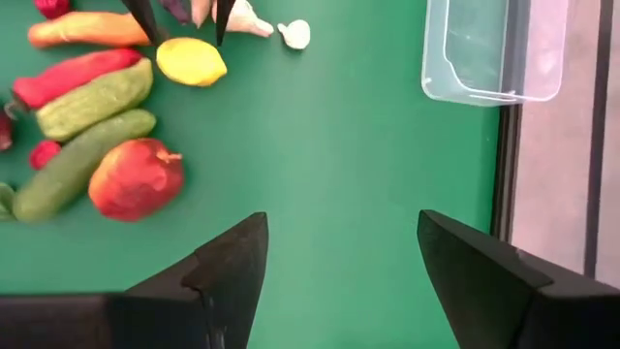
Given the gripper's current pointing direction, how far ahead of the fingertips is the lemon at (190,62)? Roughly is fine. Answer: approximately 25 cm
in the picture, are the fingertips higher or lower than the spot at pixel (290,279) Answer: higher
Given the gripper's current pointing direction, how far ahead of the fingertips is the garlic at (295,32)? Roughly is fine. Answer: approximately 32 cm
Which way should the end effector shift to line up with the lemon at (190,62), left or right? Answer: left
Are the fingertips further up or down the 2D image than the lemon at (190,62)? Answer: down
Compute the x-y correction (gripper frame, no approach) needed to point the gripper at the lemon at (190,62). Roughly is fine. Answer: 13 cm left / 5 cm up
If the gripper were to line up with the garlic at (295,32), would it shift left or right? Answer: left
